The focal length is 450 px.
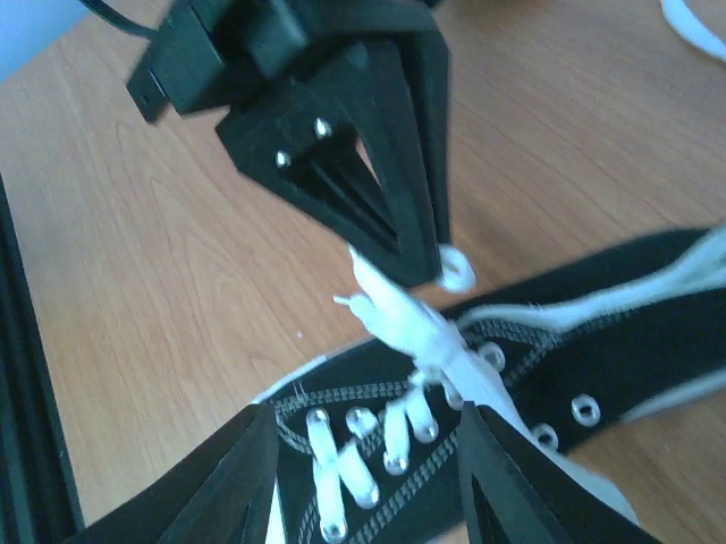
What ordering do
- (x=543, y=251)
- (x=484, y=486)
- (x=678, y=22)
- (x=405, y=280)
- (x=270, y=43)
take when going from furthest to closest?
1. (x=678, y=22)
2. (x=543, y=251)
3. (x=405, y=280)
4. (x=270, y=43)
5. (x=484, y=486)

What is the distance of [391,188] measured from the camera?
0.447ft

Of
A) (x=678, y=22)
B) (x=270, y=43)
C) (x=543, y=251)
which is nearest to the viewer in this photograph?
(x=270, y=43)

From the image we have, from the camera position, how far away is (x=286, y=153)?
0.474 ft

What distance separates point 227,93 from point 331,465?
13.3 centimetres

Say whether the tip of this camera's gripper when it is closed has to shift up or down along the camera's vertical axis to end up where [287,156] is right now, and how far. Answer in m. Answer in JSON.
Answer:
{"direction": "up", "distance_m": 0.071}

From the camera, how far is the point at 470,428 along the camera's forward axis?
87 mm

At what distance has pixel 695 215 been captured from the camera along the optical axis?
20.0 centimetres

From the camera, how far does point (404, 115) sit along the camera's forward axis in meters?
0.128

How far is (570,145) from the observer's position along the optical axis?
0.233m

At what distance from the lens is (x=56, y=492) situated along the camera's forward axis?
9.88 inches

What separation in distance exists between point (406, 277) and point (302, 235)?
4.88 inches

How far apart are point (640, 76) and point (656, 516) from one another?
8.37 inches

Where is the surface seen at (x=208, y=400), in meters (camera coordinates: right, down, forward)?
(-0.085, 0.071, 0.242)

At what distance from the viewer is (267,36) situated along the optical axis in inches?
4.21

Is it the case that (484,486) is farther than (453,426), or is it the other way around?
(453,426)

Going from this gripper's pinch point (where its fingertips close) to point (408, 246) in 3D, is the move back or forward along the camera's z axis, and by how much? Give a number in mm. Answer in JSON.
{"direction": "forward", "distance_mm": 52}

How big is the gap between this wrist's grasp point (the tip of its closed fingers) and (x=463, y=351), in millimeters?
61

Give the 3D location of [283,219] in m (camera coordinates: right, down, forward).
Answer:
(-0.050, -0.032, 0.275)

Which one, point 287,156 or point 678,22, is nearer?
point 287,156

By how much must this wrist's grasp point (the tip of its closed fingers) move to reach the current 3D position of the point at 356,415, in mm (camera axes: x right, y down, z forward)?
(-4, 25, 86)

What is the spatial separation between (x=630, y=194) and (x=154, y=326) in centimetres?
27.5

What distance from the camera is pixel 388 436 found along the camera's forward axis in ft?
0.523

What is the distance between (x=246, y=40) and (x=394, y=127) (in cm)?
4.4

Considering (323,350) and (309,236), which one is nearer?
(323,350)

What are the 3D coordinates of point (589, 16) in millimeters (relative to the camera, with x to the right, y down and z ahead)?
(134, -152, 261)
